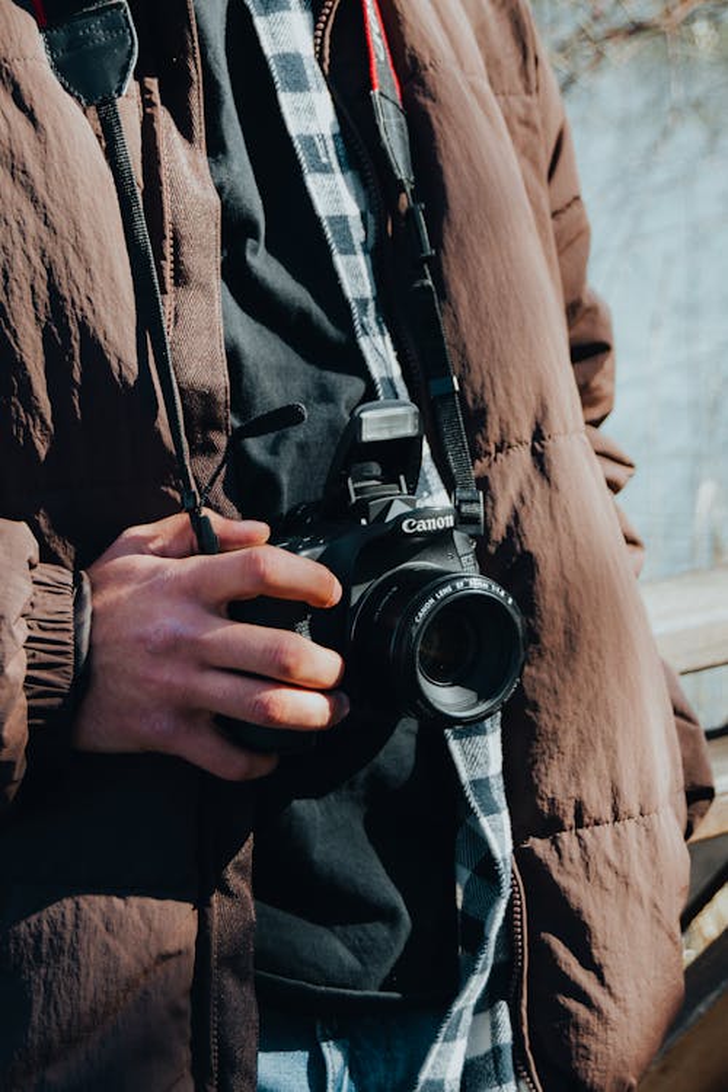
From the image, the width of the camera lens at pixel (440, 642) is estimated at 74 mm.
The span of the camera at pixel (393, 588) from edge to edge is 134 mm.
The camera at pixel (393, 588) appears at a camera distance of 683 mm.
